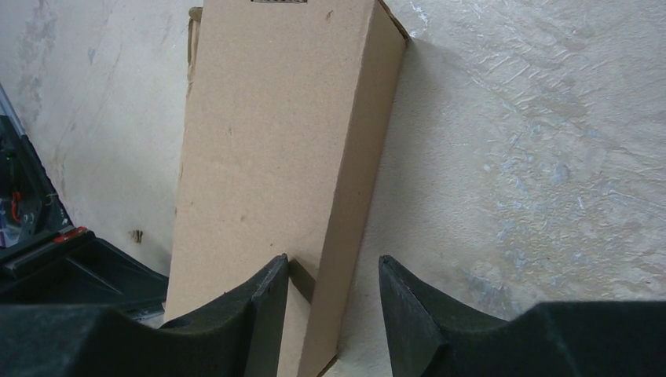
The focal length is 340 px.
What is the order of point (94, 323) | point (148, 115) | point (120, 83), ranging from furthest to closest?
point (120, 83) → point (148, 115) → point (94, 323)

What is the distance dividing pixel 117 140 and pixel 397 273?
1.087ft

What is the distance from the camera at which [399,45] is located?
0.17m

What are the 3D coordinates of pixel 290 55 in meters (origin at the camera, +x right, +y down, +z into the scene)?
(-0.021, -0.059, 0.146)

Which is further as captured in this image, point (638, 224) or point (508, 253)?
point (508, 253)

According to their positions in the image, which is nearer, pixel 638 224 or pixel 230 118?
pixel 638 224

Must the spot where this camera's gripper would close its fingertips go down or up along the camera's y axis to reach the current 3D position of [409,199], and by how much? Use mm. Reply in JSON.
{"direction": "up", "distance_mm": 23}

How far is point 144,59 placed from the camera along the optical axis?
0.986 feet

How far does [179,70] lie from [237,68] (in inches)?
5.73

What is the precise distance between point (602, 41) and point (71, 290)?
1.042ft

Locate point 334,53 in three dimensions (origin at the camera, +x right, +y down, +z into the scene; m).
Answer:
(-0.002, -0.057, 0.137)

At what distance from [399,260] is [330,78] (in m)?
0.10

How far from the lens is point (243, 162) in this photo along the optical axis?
0.531 feet

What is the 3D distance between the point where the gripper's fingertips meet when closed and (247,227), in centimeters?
4.5

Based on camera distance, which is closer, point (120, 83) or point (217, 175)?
point (217, 175)

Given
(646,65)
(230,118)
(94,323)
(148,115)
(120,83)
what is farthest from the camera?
(120,83)

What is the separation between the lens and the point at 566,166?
0.14m

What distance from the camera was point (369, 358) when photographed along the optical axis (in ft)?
0.63

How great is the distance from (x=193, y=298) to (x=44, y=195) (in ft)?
1.21

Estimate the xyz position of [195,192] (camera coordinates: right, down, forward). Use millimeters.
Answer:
(-76, 0, 179)

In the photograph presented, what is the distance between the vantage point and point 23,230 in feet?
1.43

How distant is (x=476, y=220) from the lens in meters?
0.16

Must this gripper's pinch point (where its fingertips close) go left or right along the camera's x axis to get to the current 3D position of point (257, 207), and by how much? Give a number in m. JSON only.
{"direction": "left", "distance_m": 0.036}

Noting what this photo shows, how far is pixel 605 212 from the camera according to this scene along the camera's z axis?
0.435ft

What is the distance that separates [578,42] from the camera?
0.444ft

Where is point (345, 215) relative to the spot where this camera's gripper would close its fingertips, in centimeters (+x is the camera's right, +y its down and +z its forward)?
(0.5, -1.6, 0.9)

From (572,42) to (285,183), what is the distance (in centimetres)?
13.2
